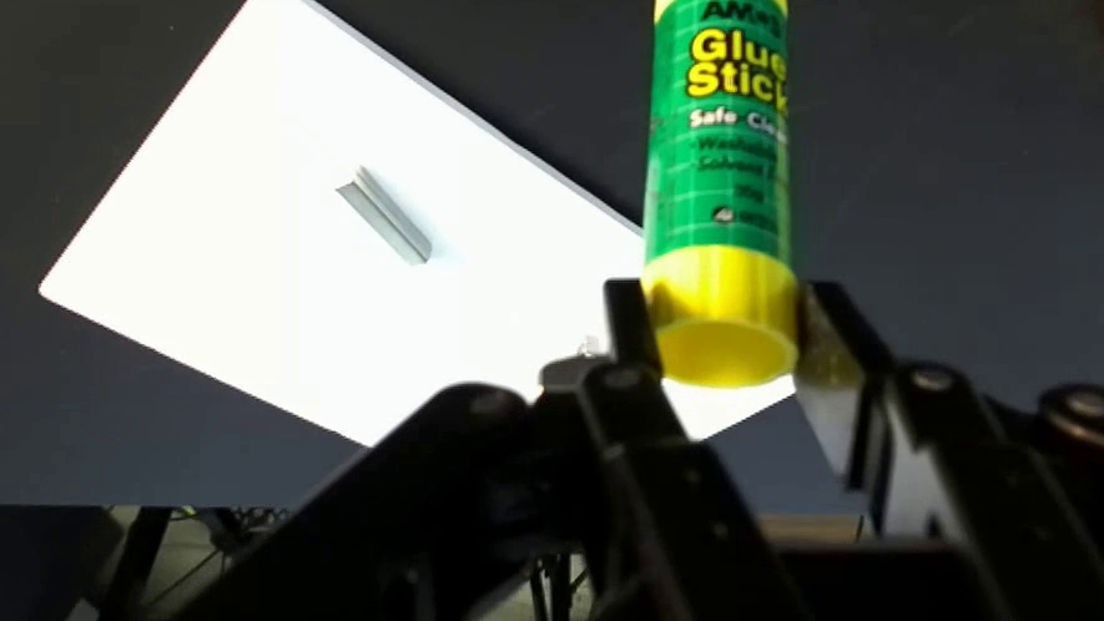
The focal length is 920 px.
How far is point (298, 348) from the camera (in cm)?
43.0
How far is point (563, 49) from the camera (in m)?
0.309
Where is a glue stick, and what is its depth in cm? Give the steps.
Location: (716, 207)
Edge pixels: (649, 147), (786, 143)
Apparent size = sqrt((786 - 649)**2 + (147 - 143)**2) = 137 px
Physical size ~ 2.6 cm
Distance from the camera = focal length * physical size / apparent size = 920 * 2.6 / 137 = 17.5 cm
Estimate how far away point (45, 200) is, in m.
0.368
